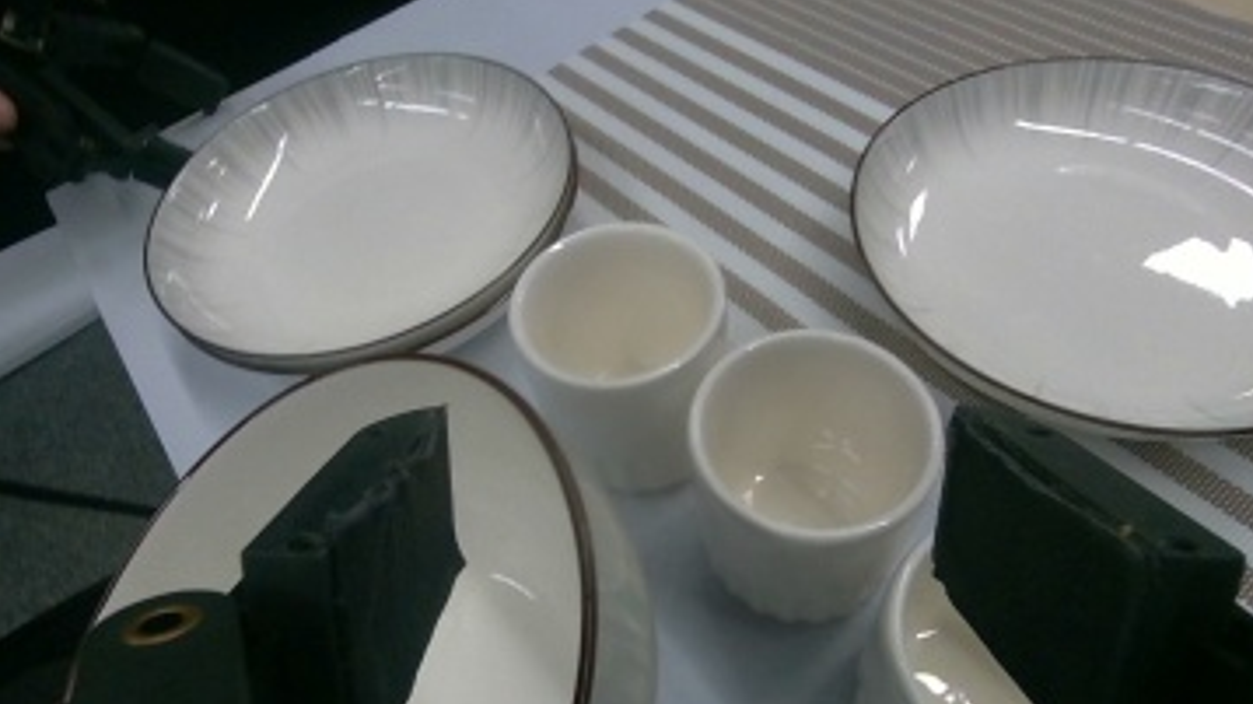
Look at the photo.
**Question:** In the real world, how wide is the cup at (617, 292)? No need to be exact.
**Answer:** Around 5 centimetres

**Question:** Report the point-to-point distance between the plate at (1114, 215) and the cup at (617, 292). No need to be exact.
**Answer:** Around 21 centimetres

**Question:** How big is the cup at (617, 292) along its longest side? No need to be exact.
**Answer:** Around 9 centimetres

